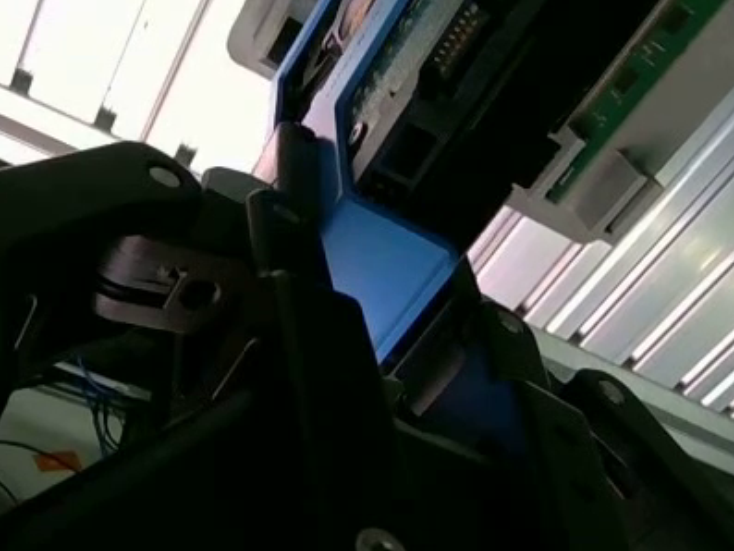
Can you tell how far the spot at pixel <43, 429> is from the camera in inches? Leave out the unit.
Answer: 53.1
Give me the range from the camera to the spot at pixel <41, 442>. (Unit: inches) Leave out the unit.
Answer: 53.9
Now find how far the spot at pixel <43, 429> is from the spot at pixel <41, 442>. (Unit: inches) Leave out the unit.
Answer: 1.5
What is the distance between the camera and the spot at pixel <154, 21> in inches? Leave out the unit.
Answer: 12.0
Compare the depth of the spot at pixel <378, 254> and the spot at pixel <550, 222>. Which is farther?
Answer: spot at pixel <550, 222>
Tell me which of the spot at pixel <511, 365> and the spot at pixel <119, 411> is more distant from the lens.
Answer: spot at pixel <119, 411>
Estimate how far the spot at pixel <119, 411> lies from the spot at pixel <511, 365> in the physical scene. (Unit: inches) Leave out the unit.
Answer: 50.2
